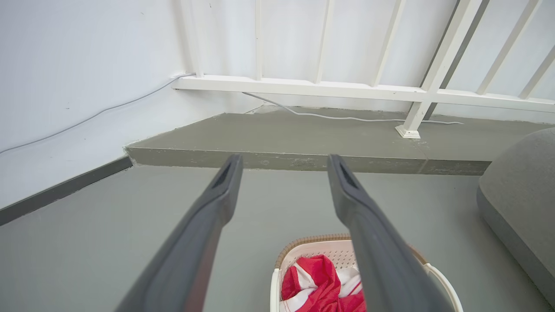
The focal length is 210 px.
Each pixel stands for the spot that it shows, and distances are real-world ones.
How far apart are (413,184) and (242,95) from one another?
28.36 inches

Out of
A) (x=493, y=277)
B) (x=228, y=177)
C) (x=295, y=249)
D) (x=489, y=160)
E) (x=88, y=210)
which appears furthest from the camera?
(x=489, y=160)

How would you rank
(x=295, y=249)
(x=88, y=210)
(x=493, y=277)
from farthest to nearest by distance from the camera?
1. (x=88, y=210)
2. (x=493, y=277)
3. (x=295, y=249)

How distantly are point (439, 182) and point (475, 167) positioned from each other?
0.159 m

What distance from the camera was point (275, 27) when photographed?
0.795 metres

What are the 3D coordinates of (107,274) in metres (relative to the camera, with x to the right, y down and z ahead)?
(-0.377, 0.284, 0.451)

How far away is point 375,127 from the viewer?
33.72 inches

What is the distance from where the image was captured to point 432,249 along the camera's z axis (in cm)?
52.8

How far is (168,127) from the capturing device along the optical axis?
74.6 centimetres

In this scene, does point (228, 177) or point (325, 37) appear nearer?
point (228, 177)

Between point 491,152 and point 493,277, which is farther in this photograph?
point 491,152

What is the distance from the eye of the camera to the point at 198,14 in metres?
0.616

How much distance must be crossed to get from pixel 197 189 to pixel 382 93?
67.7cm

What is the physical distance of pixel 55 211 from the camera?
0.561 meters

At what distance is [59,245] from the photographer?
48.9cm

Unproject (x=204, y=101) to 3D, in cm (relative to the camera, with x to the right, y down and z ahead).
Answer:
(-27.0, -17.7, 79.1)

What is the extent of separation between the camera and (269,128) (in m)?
0.807

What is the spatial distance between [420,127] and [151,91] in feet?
3.367

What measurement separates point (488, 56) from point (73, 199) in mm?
1567

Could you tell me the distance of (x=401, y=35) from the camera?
80.6 cm

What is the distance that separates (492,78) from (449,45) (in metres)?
0.230

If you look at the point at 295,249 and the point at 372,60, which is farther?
the point at 372,60

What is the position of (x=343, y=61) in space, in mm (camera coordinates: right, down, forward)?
(280, -361, 873)
